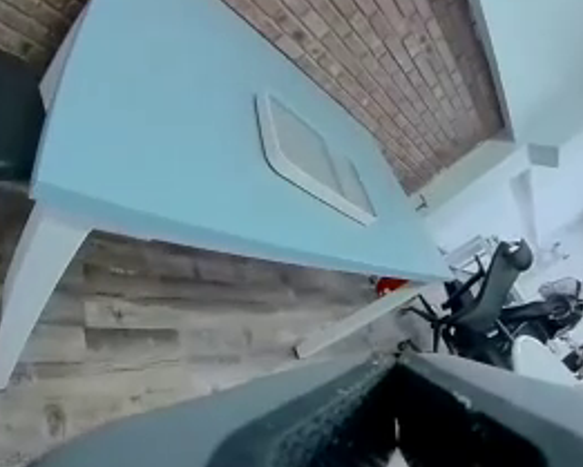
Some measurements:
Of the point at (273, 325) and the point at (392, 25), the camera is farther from the point at (273, 325).
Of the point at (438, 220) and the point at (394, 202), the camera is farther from the point at (438, 220).
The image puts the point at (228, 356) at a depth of 128.7 cm.
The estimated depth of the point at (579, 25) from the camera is 105.0 cm.
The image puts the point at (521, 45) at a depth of 112.0 cm.
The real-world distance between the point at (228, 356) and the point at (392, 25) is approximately 138.7 cm.
